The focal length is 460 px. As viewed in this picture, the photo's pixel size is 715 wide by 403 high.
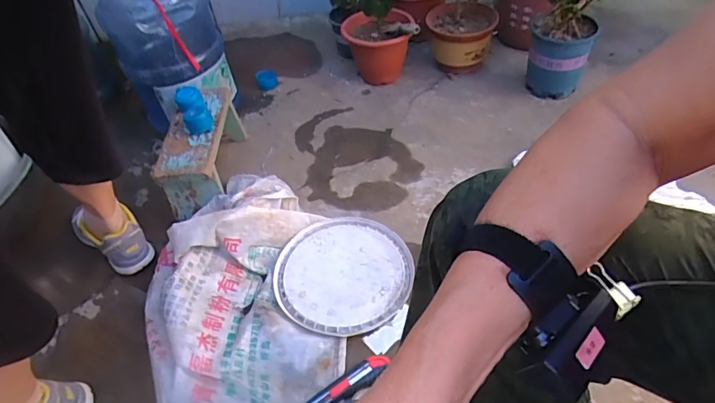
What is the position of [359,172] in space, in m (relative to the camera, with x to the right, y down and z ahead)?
(0.004, -0.069, 1.078)

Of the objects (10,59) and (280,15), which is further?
(280,15)

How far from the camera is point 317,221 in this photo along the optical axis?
940 millimetres

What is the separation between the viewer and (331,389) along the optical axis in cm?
70.6

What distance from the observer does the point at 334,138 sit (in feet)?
3.891

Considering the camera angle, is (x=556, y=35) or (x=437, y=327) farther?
(x=556, y=35)

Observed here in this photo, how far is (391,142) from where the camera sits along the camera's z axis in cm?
113.5

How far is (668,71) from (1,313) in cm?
65.3

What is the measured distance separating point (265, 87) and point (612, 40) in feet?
3.354

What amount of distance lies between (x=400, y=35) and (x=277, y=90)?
0.396 m

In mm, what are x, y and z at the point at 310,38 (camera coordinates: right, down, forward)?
(-160, -556, 1552)

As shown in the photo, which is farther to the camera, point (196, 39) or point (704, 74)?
point (196, 39)

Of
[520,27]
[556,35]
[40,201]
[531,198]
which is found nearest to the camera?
[531,198]

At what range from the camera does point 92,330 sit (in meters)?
0.857

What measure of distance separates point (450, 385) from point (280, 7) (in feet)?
5.183

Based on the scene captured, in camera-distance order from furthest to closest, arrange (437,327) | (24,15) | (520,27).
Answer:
(520,27) → (24,15) → (437,327)

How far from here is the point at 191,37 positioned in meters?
1.053

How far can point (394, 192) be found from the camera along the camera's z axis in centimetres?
102.7

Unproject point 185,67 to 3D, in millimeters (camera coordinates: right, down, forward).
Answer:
(-401, -313, 1065)

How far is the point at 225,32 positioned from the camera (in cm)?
156.4

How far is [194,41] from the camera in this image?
1.064m

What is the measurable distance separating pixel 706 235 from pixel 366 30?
41.87 inches

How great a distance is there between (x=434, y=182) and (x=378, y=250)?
0.809ft
